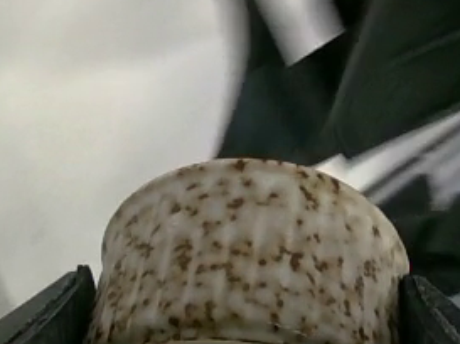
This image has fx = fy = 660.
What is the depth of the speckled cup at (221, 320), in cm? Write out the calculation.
Real size ≈ 5.7 cm
Opposite edges: (95, 315), (395, 329)
Size in pixels = √((395 − 95)² + (329 − 315)²) = 300 px
Distance = focal length × real size / size in pixels = 660 × 5.7 / 300 = 12.5 cm
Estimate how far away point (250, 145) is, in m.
0.29
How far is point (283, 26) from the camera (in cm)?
31.4
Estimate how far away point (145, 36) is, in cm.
48.4
